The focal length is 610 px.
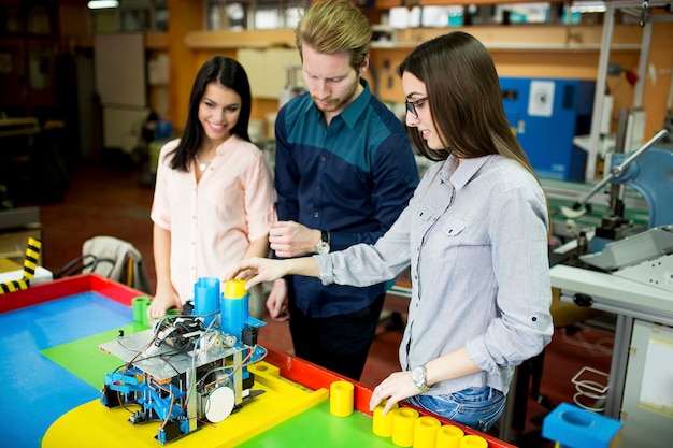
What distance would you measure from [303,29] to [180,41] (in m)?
6.95

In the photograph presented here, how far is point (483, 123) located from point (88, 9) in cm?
1008

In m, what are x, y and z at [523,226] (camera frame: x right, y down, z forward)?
(0.32, 0.00, 1.05)

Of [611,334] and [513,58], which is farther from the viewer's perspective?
[513,58]

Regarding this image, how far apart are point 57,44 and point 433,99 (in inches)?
369

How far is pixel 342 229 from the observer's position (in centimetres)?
171

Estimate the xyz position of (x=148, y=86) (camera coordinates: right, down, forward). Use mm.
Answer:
(-2759, -2024, 8953)

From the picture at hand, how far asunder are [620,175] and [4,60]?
8.49 metres

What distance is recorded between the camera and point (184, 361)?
3.82 ft

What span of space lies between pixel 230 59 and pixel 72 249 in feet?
13.0

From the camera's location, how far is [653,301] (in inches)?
78.5

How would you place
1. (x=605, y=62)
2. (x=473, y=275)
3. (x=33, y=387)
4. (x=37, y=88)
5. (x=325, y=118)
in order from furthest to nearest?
(x=37, y=88)
(x=605, y=62)
(x=325, y=118)
(x=33, y=387)
(x=473, y=275)

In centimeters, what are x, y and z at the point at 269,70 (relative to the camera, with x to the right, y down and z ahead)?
(-74, -170, 672)

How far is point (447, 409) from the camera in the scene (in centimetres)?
123

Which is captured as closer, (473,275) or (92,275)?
(473,275)

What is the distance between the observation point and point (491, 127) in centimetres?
113

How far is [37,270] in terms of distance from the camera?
2168mm

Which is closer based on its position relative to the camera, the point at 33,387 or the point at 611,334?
the point at 33,387

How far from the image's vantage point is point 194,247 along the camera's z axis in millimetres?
1812

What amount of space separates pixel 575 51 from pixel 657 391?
137 inches

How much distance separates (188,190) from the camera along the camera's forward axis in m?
1.80

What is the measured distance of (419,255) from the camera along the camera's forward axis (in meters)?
1.24

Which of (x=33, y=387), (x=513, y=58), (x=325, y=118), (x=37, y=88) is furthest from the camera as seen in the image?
(x=37, y=88)
